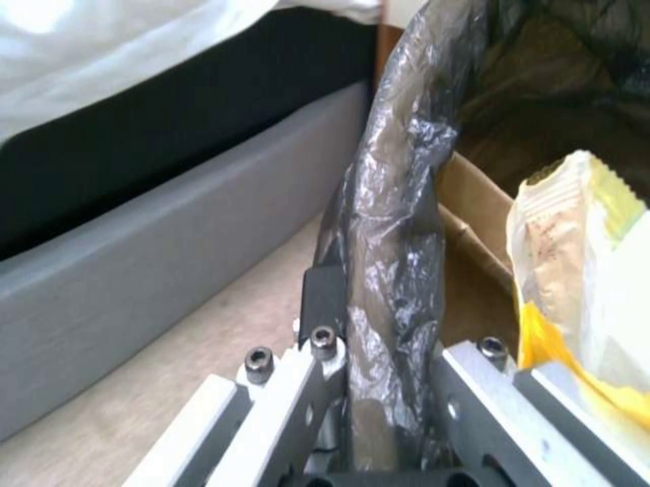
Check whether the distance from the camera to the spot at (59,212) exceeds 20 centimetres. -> yes
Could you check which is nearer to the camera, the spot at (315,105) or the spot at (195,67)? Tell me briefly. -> The spot at (195,67), it seems.
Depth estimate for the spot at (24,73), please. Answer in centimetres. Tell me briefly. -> I'd say 28.7 centimetres.
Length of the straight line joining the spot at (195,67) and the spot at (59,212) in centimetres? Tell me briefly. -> Around 20.8 centimetres.
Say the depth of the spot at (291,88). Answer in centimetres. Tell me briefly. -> Approximately 56.3 centimetres.
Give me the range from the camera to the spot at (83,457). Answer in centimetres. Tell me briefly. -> About 41.2 centimetres from the camera.
